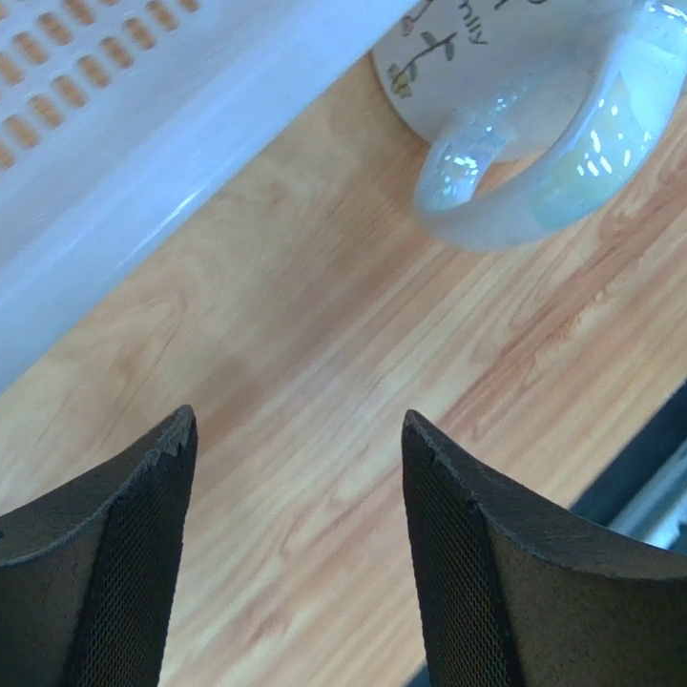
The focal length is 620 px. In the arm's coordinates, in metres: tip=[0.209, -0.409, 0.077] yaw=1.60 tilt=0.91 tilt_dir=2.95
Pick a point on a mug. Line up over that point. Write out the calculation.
Mug: pixel (518, 77)
Where the gripper would land: (247, 405)
Offset right in the image ≈ 0.056 m
Offset up in the image ≈ 0.088 m
Image right, in the arm's axes = (cos(yaw), sin(yaw)) = (cos(1.60), sin(1.60)) = (-0.029, 1.000)
Image up, in the arm's axes = (-sin(yaw), cos(yaw)) = (-1.000, -0.029)
Move = offset right × image right + offset up × image up = 0.056 × (-0.029, 1.000) + 0.088 × (-1.000, -0.029) = (-0.090, 0.053) m
Goal = tip + move = (0.209, -0.409) + (-0.090, 0.053) = (0.119, -0.356) m
Length of the move = √((-0.090)² + 0.053²) = 0.104 m
Already lined up (within 0.02 m)? 0.104 ≥ 0.02, so no
